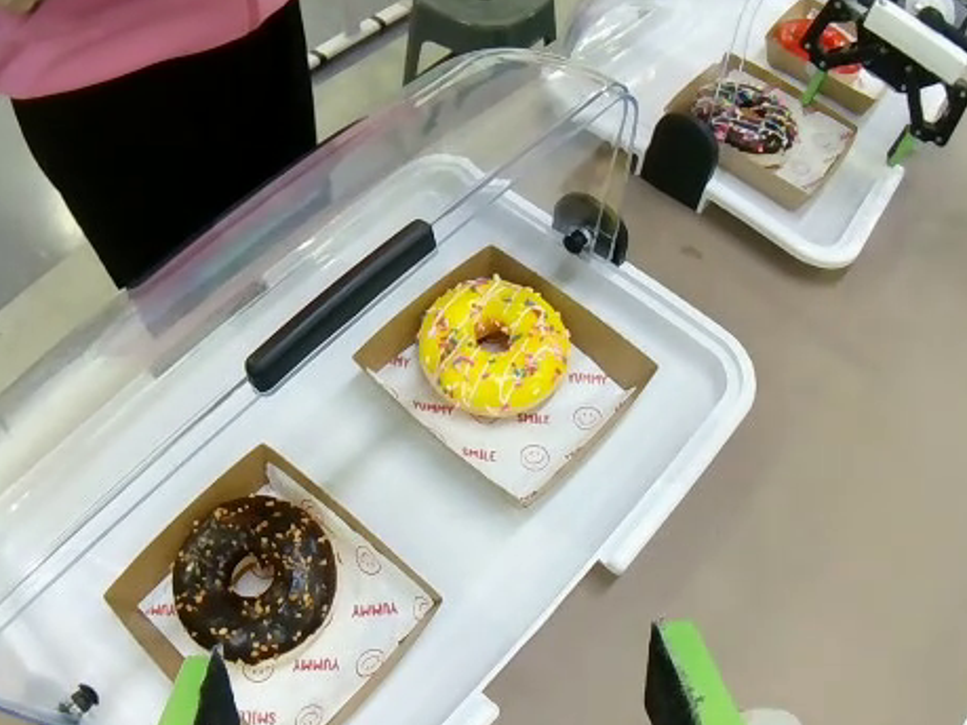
(1) In this image, is the chocolate donut seen at (262, 527) narrower than 200 millimetres?
Solution: yes
(2) Hey, how wide's the yellow iced donut seen at (510, 374)? Roughly is fine. Answer in a sentence.
Solution: My estimate is 91 millimetres.
(3) Checking: how far is the yellow iced donut seen at (510, 374) from my camera right now? Roughly is fine. Answer in a sentence.
Solution: The camera is 452 millimetres from the yellow iced donut seen at (510, 374).
